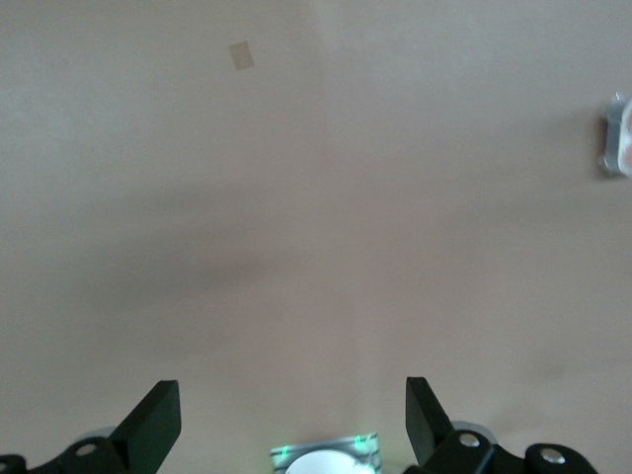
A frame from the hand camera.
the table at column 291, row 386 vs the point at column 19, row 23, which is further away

table at column 291, row 386

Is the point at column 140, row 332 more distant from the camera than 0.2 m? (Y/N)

Y.

